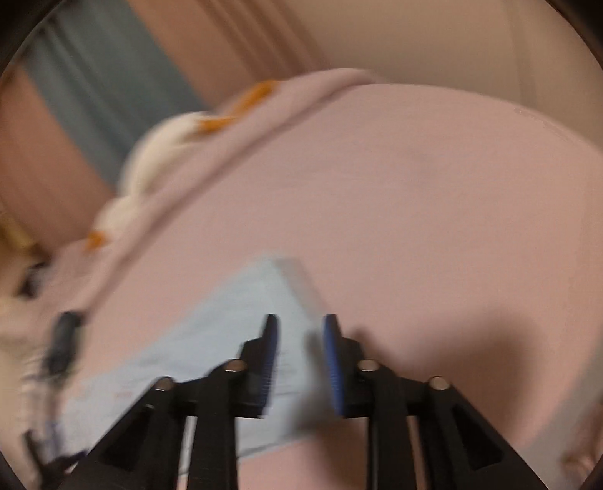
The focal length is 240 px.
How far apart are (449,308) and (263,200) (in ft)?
0.756

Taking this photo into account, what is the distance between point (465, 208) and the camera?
13.3 cm

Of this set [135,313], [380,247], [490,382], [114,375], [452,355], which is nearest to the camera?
[490,382]

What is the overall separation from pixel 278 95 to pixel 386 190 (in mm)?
469

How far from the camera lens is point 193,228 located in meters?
0.359

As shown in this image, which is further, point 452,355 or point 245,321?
point 245,321

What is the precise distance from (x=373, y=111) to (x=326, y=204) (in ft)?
0.628

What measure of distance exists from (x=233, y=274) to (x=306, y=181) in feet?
0.405

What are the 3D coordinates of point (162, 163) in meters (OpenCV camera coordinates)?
(-0.403, -0.244, 0.577)

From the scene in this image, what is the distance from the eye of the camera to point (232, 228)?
0.281 metres

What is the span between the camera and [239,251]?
23.8cm

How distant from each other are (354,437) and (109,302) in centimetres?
58.7

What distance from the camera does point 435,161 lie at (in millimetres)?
167

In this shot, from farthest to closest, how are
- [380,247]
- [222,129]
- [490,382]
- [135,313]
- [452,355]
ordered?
[222,129] > [135,313] > [380,247] > [452,355] > [490,382]

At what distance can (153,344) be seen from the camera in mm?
217

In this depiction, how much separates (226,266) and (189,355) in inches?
3.81

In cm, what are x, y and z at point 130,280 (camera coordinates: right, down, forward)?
(-36.0, 6.8, 40.2)

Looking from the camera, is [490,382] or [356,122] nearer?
[490,382]

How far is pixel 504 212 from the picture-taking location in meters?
0.115

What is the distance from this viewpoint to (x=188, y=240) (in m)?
0.339

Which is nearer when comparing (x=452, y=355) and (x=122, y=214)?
(x=452, y=355)

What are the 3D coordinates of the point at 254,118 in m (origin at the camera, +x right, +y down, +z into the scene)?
(-0.109, -0.295, 0.490)

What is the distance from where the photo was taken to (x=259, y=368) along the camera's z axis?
80 millimetres
